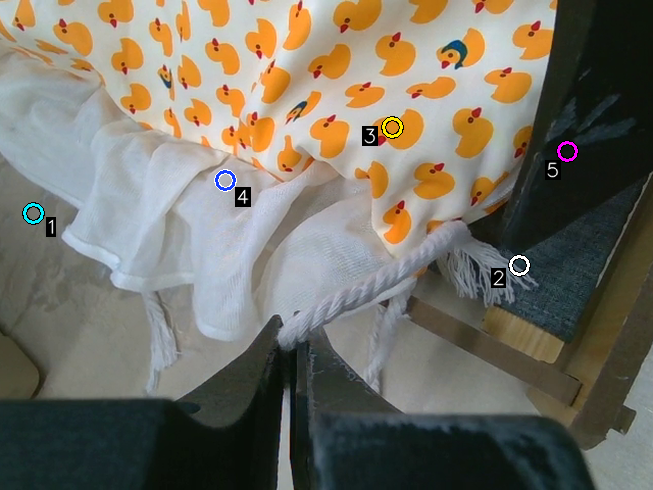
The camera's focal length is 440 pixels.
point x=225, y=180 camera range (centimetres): 20
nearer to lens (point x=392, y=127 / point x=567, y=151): point x=567, y=151
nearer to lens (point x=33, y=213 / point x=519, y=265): point x=519, y=265
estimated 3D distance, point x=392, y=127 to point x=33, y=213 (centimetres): 37
